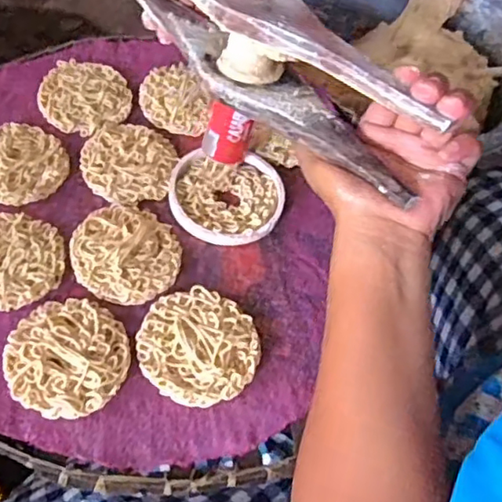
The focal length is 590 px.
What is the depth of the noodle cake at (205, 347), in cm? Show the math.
Edge pixels: (135, 347), (261, 347)
True size ≈ 8.1 cm
Size in the image = 261 - 135 = 126 px
Distance from the camera = focal length * true size / size in the image = 590 * 8.1 / 126 = 37.9 cm
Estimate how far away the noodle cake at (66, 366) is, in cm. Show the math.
Edge pixels: (2, 359), (132, 359)
True size ≈ 8.1 cm
Size in the image = 132 - 2 = 130 px
Distance from the camera = focal length * true size / size in the image = 590 * 8.1 / 130 = 36.8 cm
